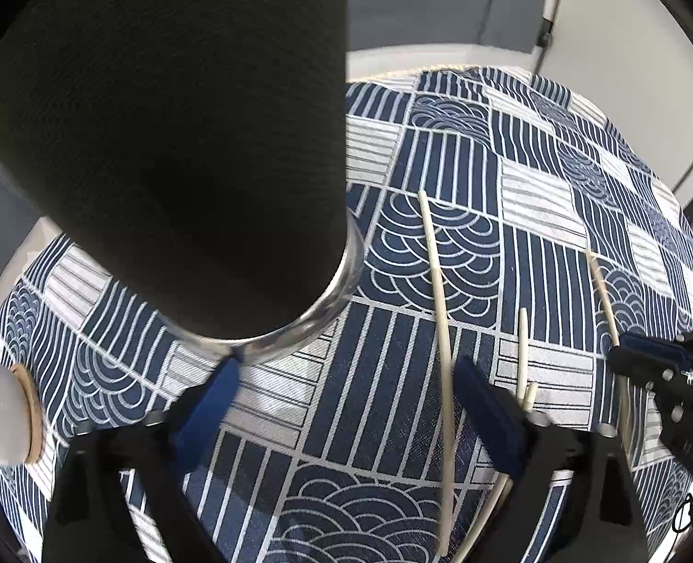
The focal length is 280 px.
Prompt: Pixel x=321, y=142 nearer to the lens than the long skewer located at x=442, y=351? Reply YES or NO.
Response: YES

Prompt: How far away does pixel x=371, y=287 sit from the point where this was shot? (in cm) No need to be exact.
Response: 13 cm

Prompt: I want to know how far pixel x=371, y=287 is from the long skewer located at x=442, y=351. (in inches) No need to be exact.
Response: 2 in

